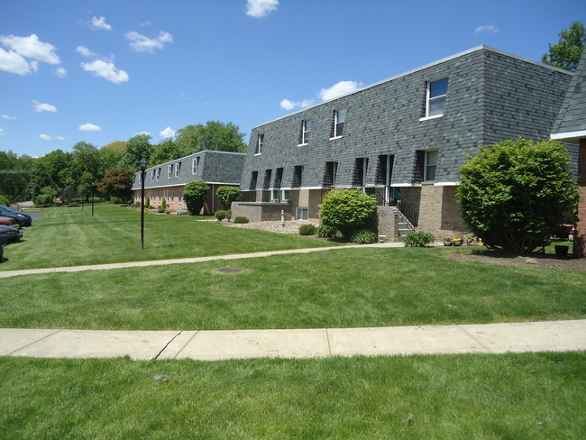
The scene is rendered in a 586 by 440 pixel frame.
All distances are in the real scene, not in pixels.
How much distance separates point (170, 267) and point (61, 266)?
155 inches

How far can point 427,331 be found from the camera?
543 centimetres

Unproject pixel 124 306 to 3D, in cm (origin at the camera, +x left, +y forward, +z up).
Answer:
(310, 700, -159)

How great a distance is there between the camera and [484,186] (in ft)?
33.8

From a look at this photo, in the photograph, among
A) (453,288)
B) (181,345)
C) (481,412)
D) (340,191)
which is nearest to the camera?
(481,412)

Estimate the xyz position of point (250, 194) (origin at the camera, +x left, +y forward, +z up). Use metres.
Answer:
(3.78, 33.50, 2.27)

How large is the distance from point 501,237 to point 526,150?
248 centimetres

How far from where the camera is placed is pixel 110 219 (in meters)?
32.2

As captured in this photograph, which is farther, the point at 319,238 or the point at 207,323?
the point at 319,238

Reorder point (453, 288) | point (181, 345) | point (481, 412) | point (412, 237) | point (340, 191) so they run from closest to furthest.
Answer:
point (481, 412) < point (181, 345) < point (453, 288) < point (412, 237) < point (340, 191)

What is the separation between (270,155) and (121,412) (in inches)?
1054

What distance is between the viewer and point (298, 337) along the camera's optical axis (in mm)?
5352

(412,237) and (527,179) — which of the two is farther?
(412,237)

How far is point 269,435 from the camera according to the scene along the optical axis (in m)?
3.03

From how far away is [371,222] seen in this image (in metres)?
17.0

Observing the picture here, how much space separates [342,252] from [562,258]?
5745 mm

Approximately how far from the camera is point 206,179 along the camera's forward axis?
37.5 meters

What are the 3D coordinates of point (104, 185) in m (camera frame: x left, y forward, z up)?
(33.88, 68.00, 6.23)

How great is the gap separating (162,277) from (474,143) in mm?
12071

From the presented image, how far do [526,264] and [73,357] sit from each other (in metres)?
9.33

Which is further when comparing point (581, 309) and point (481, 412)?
point (581, 309)

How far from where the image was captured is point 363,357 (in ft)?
14.8

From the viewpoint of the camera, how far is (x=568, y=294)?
660cm
